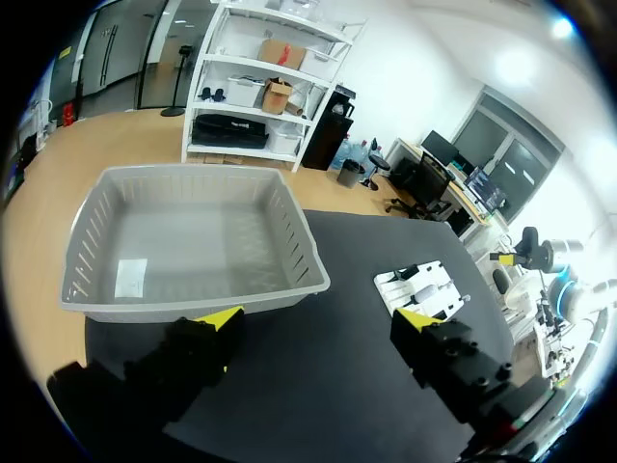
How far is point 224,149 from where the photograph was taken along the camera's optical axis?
1.610 meters

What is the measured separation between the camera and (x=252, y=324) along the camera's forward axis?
9.13 inches

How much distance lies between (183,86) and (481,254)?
15.661ft

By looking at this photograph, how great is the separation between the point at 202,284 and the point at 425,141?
3.294 meters

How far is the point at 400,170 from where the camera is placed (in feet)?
9.821

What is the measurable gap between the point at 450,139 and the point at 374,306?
373.0cm

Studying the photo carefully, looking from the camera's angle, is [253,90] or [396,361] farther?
[253,90]

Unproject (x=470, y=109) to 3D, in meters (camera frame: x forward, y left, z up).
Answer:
(2.196, -2.616, 2.158)

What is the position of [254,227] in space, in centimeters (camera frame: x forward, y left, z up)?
(35.3, 11.3, 1.6)

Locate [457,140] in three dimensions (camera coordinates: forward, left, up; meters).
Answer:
(2.585, -2.395, 1.638)

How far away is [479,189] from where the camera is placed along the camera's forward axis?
197.7 centimetres

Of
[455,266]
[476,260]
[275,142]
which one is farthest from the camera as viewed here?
[476,260]

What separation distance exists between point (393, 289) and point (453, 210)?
7.823ft

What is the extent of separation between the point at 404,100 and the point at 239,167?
108.05 inches

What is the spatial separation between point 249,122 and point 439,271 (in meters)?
1.998

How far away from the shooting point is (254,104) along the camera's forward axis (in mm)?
1373

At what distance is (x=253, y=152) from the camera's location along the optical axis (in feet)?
5.764

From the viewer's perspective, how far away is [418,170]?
6.456 ft

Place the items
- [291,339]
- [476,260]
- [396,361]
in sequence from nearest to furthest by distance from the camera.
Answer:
[291,339] → [396,361] → [476,260]

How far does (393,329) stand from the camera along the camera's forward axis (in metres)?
0.103

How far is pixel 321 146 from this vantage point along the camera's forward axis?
2072mm

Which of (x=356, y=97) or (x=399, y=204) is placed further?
(x=399, y=204)

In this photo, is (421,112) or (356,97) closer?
(356,97)
